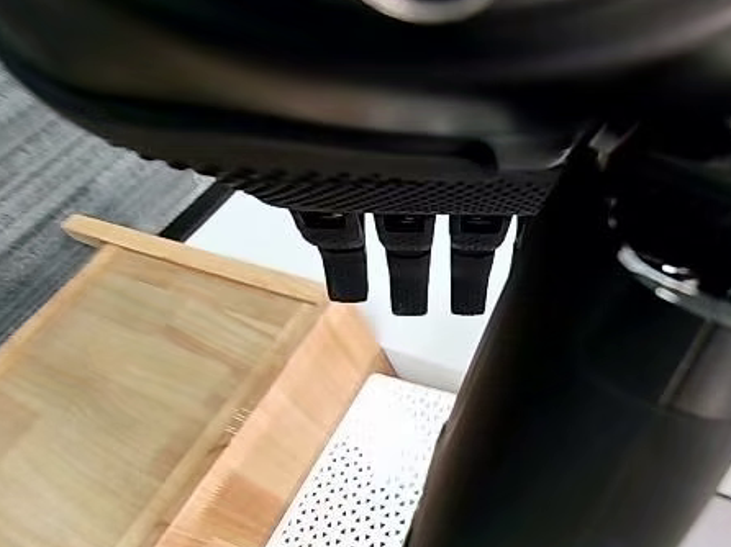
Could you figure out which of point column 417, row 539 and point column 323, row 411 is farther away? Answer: Point column 323, row 411.
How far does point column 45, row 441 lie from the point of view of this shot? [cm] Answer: 50.0 centimeters.
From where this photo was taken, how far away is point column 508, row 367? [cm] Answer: 6.0 centimeters.
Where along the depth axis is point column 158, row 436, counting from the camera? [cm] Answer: 46.2 centimeters.
